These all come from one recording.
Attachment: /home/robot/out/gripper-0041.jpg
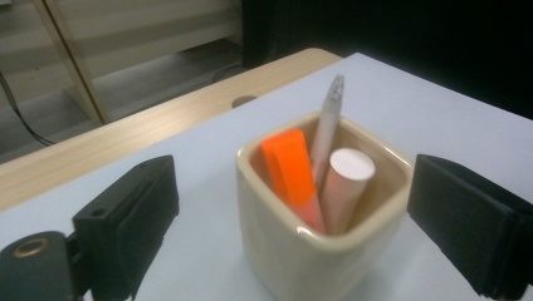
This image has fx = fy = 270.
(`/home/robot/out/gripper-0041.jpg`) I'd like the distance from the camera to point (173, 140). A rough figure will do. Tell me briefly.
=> That's 32 cm.
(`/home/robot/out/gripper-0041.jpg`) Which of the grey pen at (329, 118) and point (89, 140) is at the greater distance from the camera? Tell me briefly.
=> Probably point (89, 140).
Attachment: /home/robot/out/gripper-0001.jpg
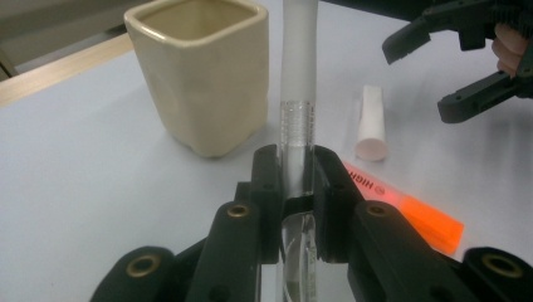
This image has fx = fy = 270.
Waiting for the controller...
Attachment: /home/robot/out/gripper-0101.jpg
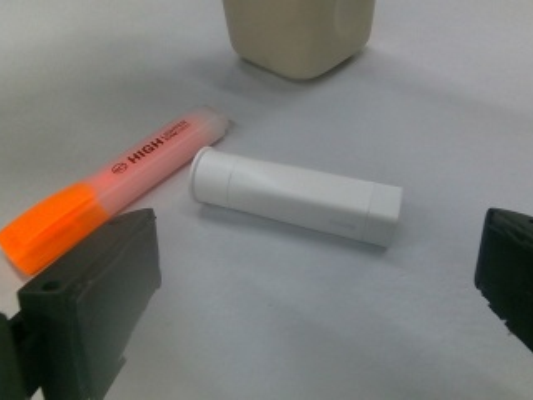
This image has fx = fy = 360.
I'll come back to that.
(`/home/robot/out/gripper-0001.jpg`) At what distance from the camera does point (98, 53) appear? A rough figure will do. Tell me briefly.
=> I'd estimate 41 cm.
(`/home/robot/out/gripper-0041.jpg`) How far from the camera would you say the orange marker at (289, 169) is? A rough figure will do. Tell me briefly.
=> Maybe 15 cm.
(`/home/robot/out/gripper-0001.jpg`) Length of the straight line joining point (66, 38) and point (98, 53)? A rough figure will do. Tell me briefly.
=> 118 cm or so.
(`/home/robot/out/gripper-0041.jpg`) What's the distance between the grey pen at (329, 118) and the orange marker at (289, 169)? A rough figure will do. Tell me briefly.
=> Estimated: 4 cm.
